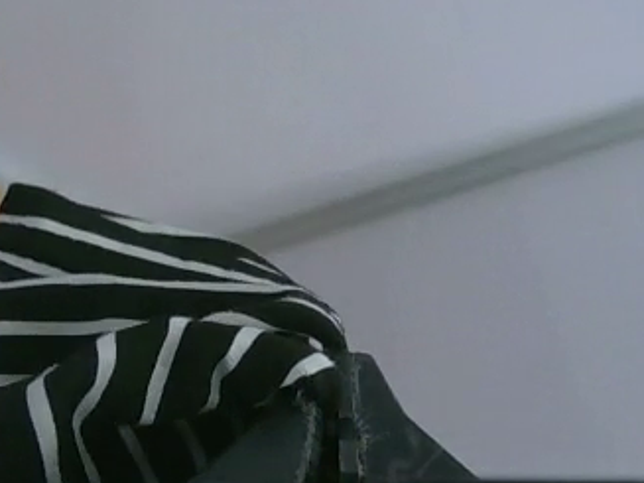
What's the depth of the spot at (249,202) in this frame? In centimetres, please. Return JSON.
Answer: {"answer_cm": 97.4}
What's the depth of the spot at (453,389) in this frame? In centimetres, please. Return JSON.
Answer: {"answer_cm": 85.6}
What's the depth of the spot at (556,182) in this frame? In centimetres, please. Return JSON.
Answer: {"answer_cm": 88.4}
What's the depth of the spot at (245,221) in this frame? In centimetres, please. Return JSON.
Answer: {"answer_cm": 102.4}
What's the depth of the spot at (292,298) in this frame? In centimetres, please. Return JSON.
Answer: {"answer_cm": 15.5}
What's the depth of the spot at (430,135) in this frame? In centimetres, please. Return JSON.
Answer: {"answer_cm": 87.9}
